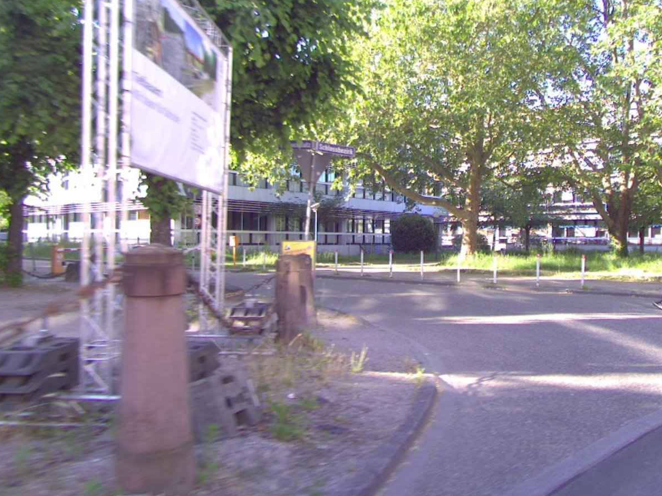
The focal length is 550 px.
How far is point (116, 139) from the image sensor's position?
4.01 metres

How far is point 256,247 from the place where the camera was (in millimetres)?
36828

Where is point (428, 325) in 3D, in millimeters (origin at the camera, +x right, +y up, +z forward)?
(1651, -1244, 9199)

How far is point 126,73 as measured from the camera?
408cm

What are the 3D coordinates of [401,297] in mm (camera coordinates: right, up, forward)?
(1686, -1139, 13036)

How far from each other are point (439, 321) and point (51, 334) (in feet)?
19.4

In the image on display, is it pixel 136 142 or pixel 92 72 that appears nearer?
pixel 92 72

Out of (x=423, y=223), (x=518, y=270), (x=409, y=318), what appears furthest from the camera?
(x=423, y=223)

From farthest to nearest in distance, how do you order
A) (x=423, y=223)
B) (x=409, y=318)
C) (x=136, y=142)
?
(x=423, y=223), (x=409, y=318), (x=136, y=142)

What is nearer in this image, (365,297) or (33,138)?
(33,138)

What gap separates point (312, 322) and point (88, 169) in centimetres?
538

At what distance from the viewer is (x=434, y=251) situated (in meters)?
39.8

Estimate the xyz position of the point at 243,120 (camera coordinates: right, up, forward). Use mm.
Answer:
(-1400, 2017, 9127)

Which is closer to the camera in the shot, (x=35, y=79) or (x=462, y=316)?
(x=35, y=79)

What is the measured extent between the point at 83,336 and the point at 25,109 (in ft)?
10.1

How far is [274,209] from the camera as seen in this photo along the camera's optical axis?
3552cm

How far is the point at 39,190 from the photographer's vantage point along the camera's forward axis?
1449cm

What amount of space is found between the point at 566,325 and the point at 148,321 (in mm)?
6405

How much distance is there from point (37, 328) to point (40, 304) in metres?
2.90

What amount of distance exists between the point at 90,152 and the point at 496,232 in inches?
2557

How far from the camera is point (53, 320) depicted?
360 inches

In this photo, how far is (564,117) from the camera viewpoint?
24583 mm

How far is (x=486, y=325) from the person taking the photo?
9.02 metres
